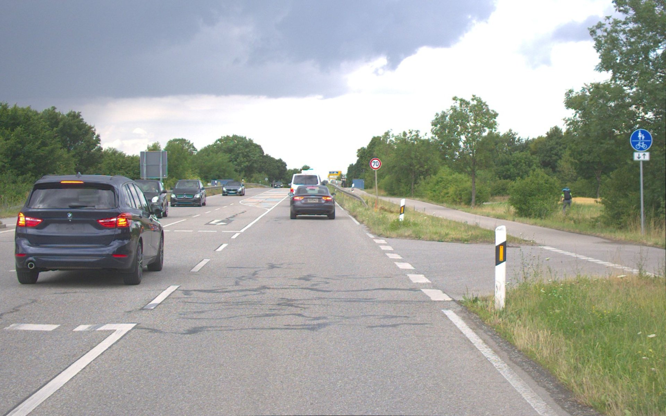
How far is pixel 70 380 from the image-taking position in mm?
9234

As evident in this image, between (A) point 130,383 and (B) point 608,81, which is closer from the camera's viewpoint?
(A) point 130,383

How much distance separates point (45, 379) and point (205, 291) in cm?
731

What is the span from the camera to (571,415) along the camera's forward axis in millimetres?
8076

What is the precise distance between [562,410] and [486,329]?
4.47 meters

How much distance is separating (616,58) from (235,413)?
28.3 m

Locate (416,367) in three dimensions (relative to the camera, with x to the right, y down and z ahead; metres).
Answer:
(0.72, 1.37, 10.00)

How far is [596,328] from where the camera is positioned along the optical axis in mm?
10982

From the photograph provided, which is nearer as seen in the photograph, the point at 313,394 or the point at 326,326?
the point at 313,394

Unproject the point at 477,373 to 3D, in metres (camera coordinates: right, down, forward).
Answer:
(1.20, 1.39, 9.76)

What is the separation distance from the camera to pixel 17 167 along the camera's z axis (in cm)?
7206

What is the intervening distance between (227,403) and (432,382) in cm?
177

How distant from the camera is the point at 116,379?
30.7 ft

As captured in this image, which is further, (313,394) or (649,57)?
(649,57)

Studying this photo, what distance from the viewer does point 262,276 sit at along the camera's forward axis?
63.4 ft

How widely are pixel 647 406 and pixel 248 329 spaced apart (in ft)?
19.2

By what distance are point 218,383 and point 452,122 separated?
60.3 metres

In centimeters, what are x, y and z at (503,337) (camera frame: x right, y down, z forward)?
(174, 134, 1195)

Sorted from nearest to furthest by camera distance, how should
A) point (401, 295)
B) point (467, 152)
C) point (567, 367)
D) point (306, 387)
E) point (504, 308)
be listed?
1. point (306, 387)
2. point (567, 367)
3. point (504, 308)
4. point (401, 295)
5. point (467, 152)

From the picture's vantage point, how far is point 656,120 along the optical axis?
113 ft

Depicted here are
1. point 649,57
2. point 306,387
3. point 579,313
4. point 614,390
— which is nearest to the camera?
point 614,390

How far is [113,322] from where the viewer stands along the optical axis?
13.0 metres

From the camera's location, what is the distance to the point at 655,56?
33.2m
